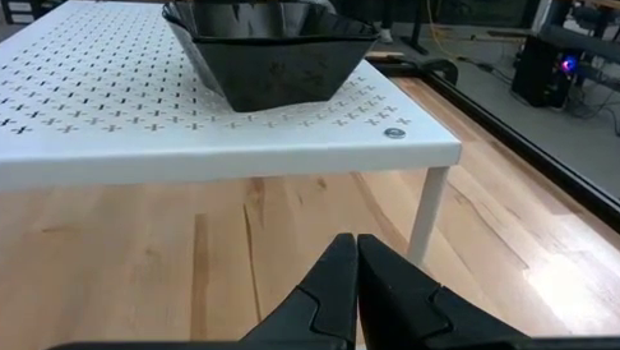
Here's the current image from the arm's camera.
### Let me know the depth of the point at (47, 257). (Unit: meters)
It's about 0.319 m away.

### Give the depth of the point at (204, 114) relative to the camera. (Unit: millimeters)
The camera is 190 mm from the point at (204, 114).

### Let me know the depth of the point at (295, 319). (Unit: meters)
I'd say 0.064 m.

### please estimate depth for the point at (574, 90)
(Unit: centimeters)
The camera is 323.4 cm from the point at (574, 90).

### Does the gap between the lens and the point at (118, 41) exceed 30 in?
No

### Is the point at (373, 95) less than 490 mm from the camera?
Yes

